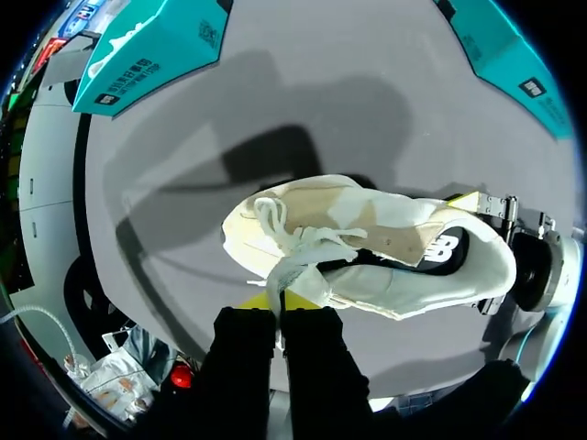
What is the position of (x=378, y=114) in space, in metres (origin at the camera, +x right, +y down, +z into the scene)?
(0.104, -0.117, 0.178)

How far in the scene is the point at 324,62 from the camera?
0.180 metres

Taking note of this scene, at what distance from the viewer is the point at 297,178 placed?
21.6cm

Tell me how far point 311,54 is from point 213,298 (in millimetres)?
387

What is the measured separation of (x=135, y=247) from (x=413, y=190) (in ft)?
1.663

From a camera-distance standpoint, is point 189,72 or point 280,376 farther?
point 280,376

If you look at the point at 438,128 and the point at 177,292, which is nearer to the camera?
the point at 438,128

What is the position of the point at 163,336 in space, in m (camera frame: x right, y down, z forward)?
(-0.330, 0.322, 0.376)

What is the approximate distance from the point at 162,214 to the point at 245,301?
19.9 centimetres

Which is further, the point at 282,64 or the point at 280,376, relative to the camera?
the point at 280,376

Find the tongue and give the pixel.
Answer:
[294,274]

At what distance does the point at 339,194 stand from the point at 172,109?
0.979 ft

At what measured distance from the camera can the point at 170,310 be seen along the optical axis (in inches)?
13.09

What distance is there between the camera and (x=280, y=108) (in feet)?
0.676

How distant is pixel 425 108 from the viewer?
0.518 feet

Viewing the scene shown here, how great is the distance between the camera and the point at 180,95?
0.787 feet

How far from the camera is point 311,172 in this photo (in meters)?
0.211

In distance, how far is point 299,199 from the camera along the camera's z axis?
169mm
